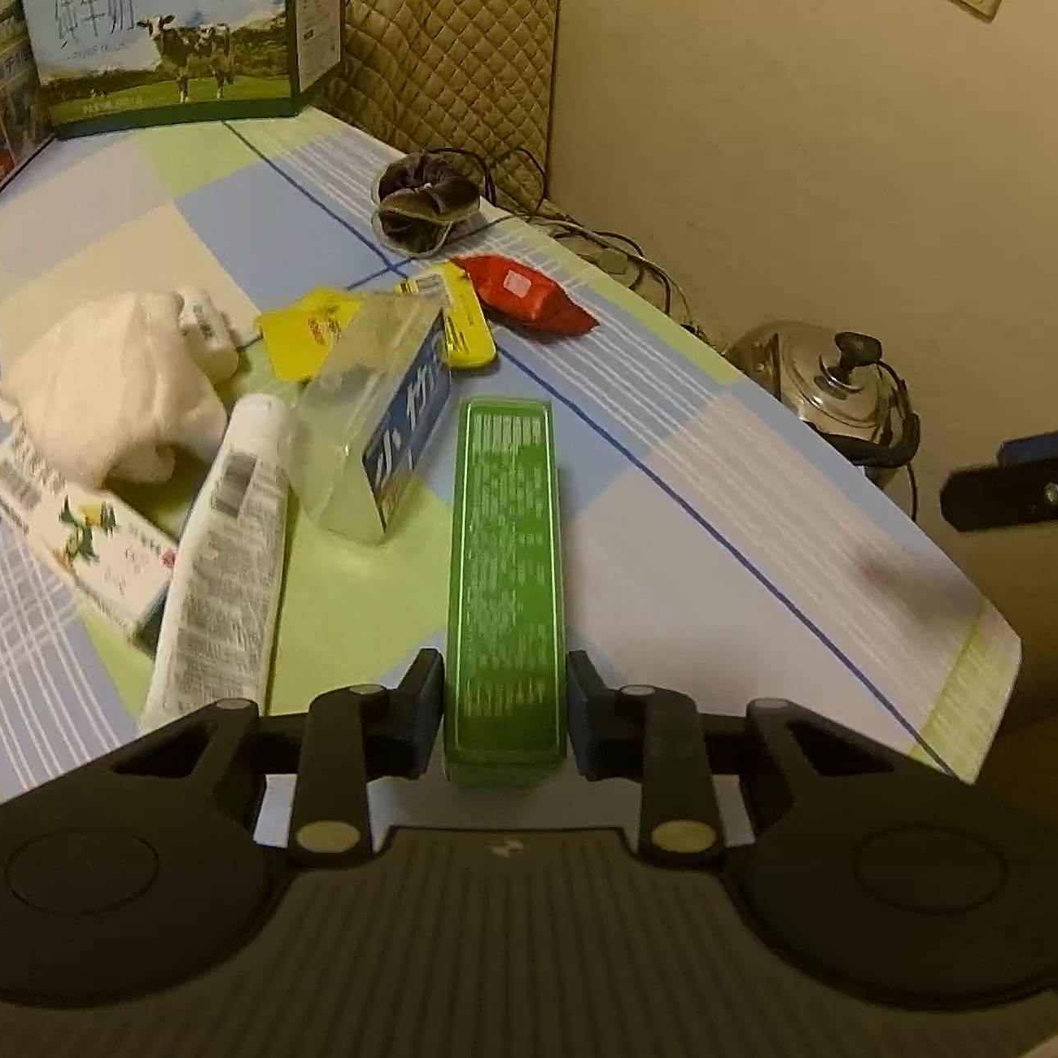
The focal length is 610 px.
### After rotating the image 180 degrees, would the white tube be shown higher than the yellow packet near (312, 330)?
yes

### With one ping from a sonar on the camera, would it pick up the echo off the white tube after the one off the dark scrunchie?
no

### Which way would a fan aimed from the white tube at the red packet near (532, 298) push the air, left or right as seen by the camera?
right

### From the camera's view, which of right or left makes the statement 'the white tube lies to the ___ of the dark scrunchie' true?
left

